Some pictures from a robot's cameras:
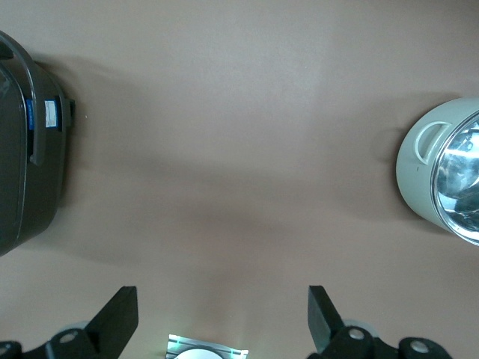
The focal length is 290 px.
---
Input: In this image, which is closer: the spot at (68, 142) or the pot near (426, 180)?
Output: the pot near (426, 180)
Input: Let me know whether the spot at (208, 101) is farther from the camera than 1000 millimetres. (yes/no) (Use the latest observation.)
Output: no
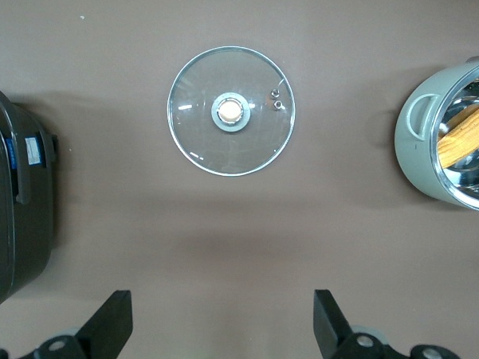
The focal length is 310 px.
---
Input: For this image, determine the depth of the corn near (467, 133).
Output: 530 millimetres
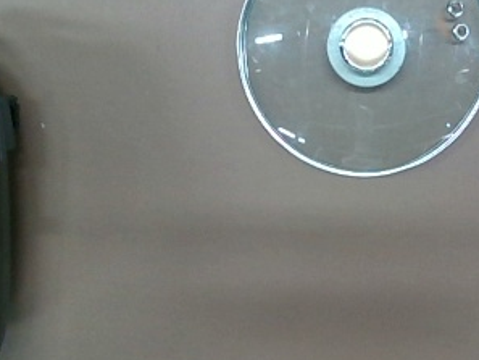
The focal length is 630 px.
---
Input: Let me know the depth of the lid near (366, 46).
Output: 532 millimetres
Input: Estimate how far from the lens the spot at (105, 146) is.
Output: 642 millimetres
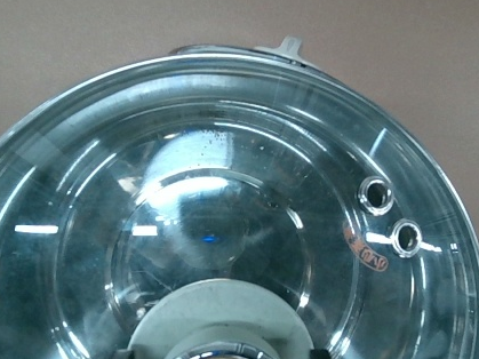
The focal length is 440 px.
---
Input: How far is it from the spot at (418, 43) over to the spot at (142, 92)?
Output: 235 millimetres
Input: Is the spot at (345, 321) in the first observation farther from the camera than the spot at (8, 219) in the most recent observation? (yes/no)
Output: yes
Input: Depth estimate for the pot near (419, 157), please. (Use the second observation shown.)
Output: 500 millimetres
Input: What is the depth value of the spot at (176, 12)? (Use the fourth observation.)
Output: 314 millimetres
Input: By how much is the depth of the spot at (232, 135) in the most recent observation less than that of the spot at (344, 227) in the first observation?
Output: 398 millimetres
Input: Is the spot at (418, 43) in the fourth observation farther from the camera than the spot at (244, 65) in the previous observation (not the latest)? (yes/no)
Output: no
